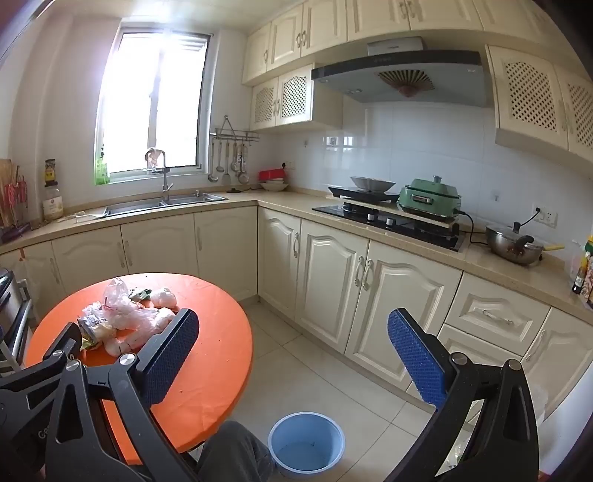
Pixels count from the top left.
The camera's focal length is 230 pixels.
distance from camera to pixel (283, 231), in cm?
127.5

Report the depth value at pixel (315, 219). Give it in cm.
107.0

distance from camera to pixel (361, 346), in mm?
1001

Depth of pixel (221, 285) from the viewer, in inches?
54.8

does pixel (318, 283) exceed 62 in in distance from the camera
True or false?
false

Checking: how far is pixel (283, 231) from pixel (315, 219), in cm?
26.7

